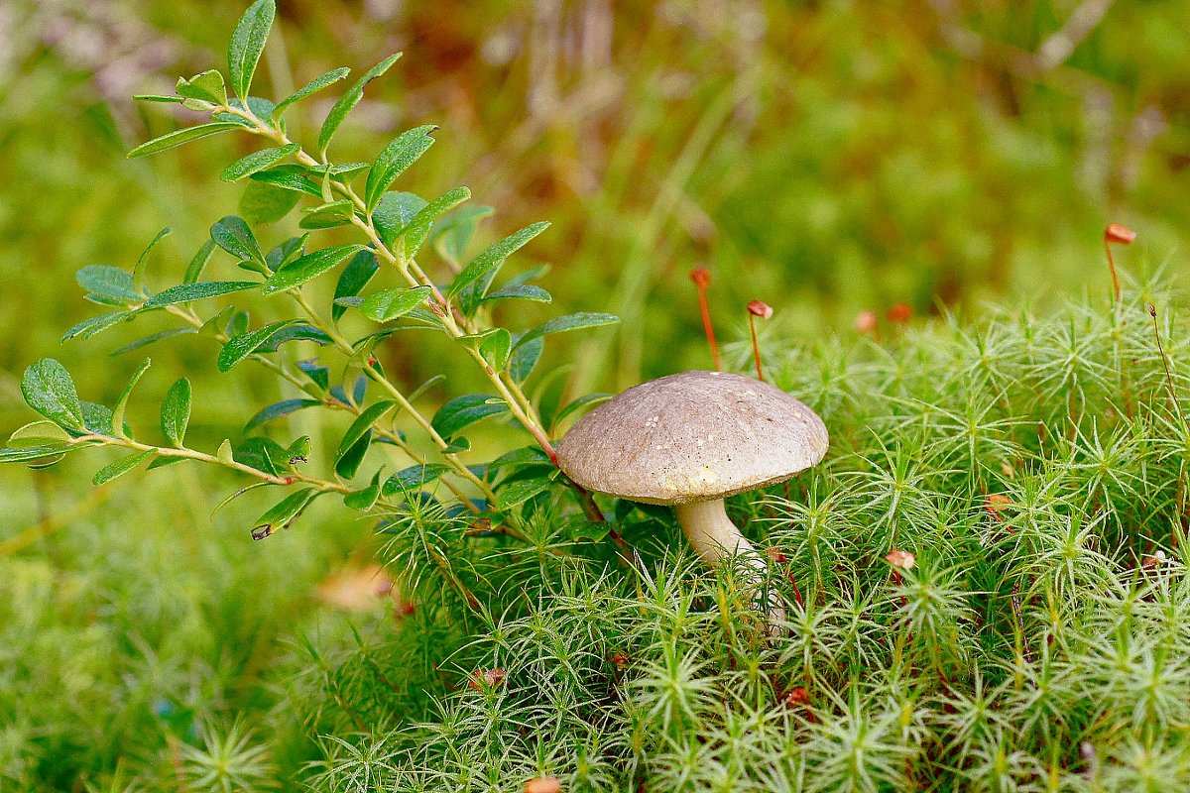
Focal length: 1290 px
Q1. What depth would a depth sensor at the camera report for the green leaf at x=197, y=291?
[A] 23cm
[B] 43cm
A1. [A] 23cm

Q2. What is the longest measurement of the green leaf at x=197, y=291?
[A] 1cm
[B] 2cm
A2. [B] 2cm

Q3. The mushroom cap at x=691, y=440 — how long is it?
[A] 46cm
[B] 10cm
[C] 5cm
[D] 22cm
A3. [C] 5cm

